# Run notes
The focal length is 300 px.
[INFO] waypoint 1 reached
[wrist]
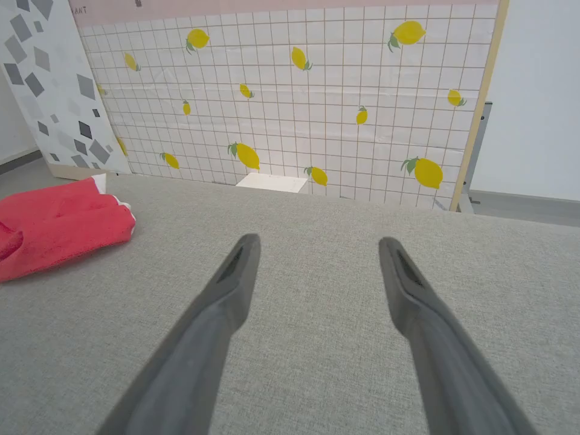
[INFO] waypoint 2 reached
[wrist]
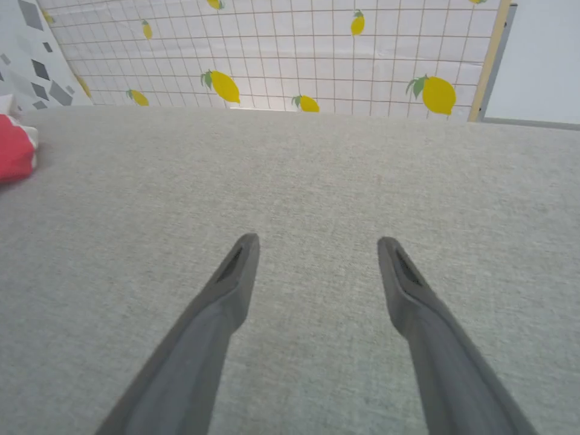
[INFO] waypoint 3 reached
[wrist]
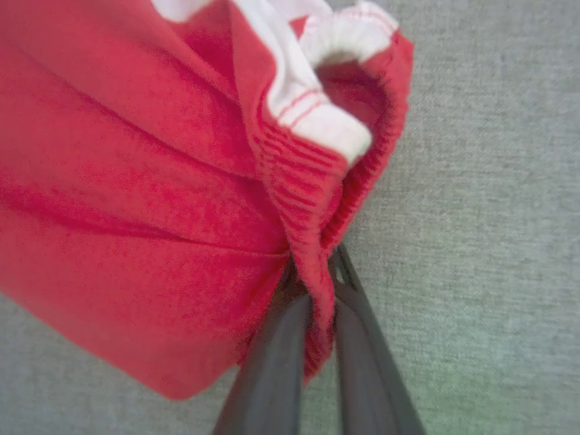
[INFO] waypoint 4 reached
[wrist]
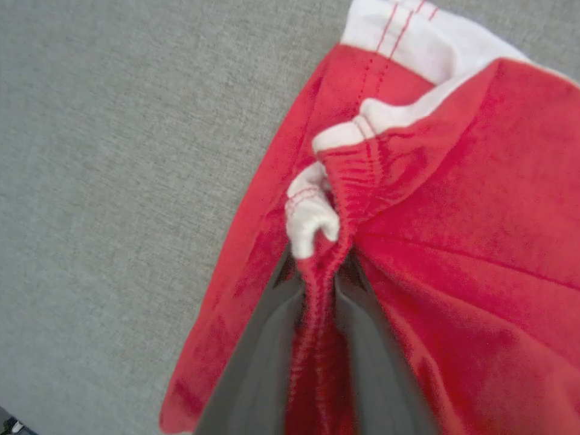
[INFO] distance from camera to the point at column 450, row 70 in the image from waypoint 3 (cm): 9
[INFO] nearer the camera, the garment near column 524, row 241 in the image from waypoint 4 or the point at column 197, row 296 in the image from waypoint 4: garment near column 524, row 241 in the image from waypoint 4
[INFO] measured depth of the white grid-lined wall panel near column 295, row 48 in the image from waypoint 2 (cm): 66
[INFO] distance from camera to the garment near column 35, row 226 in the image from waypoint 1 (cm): 30
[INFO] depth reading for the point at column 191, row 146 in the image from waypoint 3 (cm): 9
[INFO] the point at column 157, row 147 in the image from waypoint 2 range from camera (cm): 27
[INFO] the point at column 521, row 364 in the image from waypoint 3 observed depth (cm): 8
